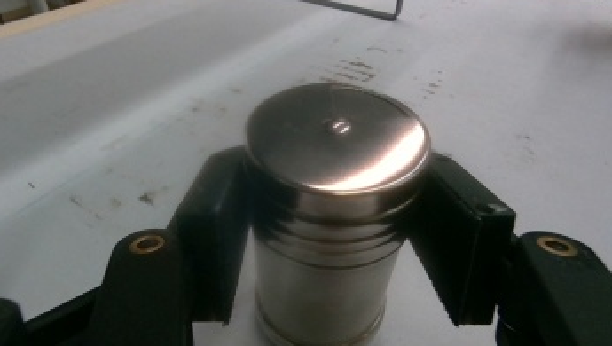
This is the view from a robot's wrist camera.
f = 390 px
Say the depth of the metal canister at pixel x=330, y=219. 6.5 cm.
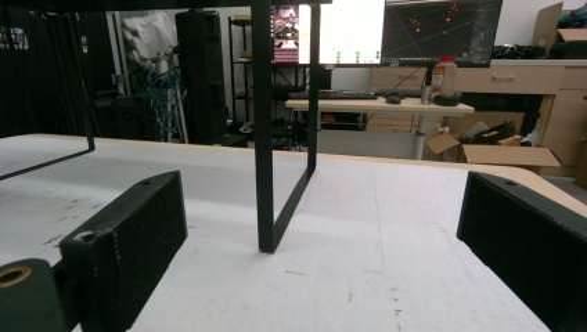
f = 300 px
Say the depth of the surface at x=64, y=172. 38.7 cm.
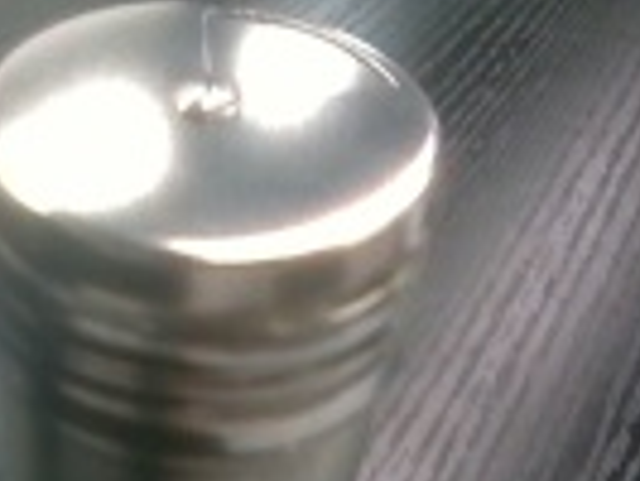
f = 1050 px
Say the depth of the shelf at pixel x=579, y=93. 26.0 cm.
